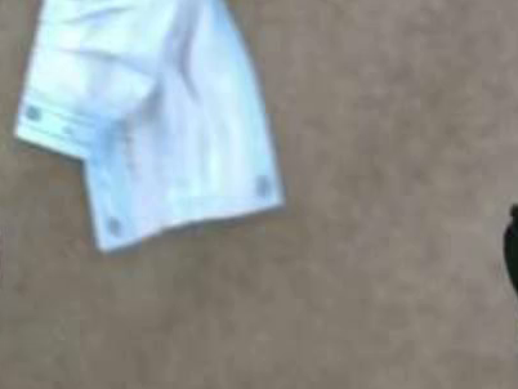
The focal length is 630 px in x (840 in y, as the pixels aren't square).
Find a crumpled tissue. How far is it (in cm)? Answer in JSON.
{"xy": [146, 112], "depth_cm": 29.3}
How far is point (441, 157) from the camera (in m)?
0.327
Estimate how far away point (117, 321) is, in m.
0.285
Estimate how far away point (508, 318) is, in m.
0.325
